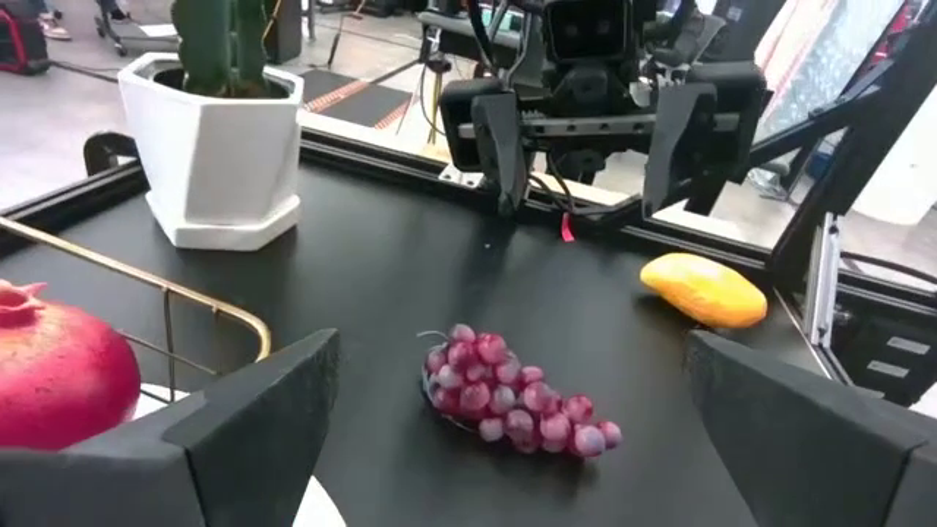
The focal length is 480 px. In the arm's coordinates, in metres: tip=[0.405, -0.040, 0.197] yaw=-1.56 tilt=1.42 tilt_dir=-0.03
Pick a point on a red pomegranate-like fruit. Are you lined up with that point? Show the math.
Red pomegranate-like fruit: at (69, 372)
Where the gripper would land if it went straight down: below the picture
Offset right in the picture ≈ -0.139 m
Offset up in the picture ≈ 0.041 m
Picture right, in the arm's axes = (cos(yaw), sin(yaw)) = (cos(-1.56), sin(-1.56)) = (0.011, -1.000)
Picture up, in the arm's axes = (-sin(yaw), cos(yaw)) = (1.000, 0.011)
Move = offset right × picture right + offset up × picture up = -0.139 × (0.011, -1.000) + 0.041 × (1.000, 0.011) = (0.039, 0.139) m
New position = tip + move = (0.405, -0.040) + (0.039, 0.139) = (0.444, 0.099) m
Length of the move = √(0.039² + 0.139²) = 0.144 m
Lined up (within 0.02 m)? 0.144 ≥ 0.02, so no
